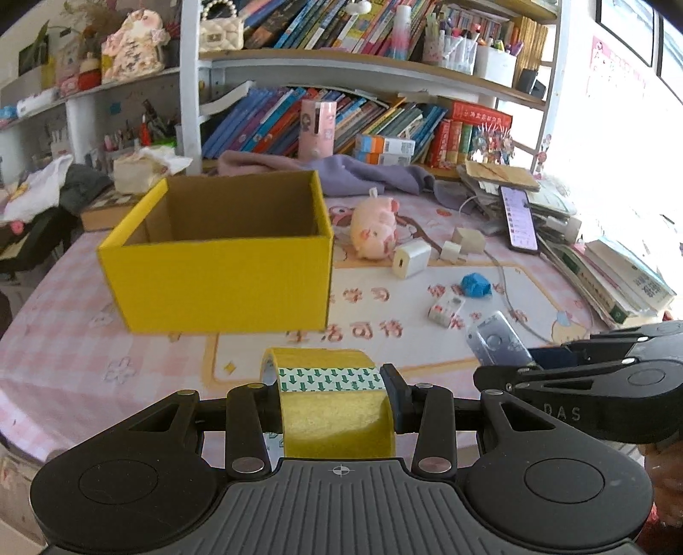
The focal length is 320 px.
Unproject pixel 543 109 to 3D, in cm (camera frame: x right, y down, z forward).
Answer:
(56.1, -52.2, 65.1)

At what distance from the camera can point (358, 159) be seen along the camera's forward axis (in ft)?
2.386

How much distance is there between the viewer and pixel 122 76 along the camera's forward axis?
1.502ft

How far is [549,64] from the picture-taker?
0.564 meters

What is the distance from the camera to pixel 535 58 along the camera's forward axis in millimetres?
585

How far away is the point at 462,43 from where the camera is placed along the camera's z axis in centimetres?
53.1

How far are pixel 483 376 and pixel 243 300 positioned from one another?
22.6 centimetres

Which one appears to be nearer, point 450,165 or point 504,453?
point 504,453

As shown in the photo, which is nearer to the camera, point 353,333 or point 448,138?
point 353,333

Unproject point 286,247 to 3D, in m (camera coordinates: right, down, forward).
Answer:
(-0.050, -0.042, 0.274)

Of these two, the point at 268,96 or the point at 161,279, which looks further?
the point at 268,96

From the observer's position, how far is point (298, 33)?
55.9 cm

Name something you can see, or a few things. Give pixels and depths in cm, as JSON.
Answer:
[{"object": "yellow tape roll", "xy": [333, 405], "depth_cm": 10.1}, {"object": "purple cloth", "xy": [341, 170], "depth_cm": 63.9}, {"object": "phone", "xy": [519, 219], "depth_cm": 57.6}, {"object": "open yellow box", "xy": [217, 281], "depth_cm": 28.4}, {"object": "white charger", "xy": [410, 258], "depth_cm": 41.8}, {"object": "small red-and-white pack", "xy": [445, 308], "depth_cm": 37.8}]

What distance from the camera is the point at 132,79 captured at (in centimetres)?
48.7

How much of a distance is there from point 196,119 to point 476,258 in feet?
2.156

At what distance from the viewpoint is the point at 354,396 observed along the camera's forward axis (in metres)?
0.105

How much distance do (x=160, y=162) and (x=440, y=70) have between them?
25.10 inches

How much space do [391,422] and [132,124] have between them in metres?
1.118
